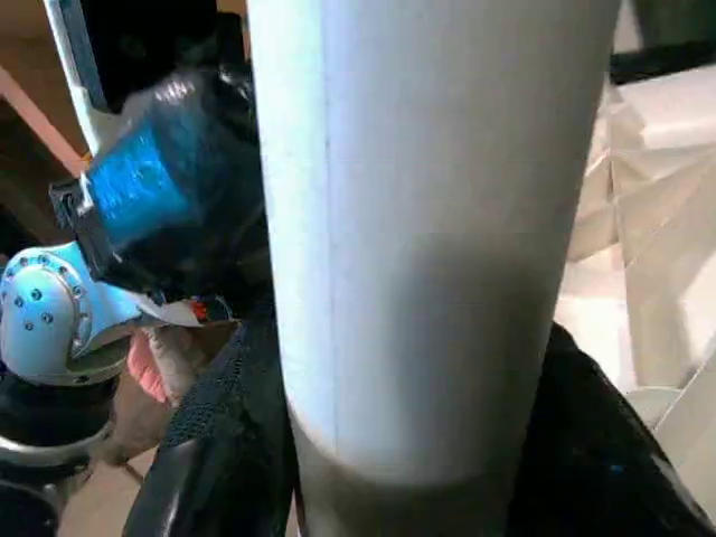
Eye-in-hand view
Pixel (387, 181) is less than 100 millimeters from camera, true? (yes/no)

Yes

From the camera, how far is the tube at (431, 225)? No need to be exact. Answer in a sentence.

The depth of the tube at (431, 225) is 49 millimeters.

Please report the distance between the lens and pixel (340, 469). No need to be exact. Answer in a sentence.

The image puts pixel (340, 469) at a depth of 69 millimeters.

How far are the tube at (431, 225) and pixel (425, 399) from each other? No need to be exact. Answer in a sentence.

Measured in 3D, the distance from the tube at (431, 225) to pixel (425, 399) is 25 millimeters.

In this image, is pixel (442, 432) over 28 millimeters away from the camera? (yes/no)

Yes

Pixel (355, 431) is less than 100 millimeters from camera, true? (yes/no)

Yes

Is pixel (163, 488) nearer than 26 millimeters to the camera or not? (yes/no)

No

